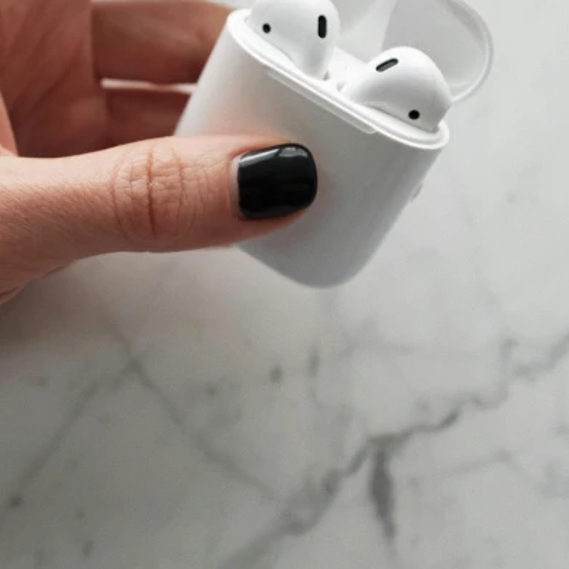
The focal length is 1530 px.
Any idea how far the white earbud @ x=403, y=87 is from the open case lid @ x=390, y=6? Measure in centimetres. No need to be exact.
approximately 3 centimeters

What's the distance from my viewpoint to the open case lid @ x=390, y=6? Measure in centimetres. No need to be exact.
approximately 28 centimeters

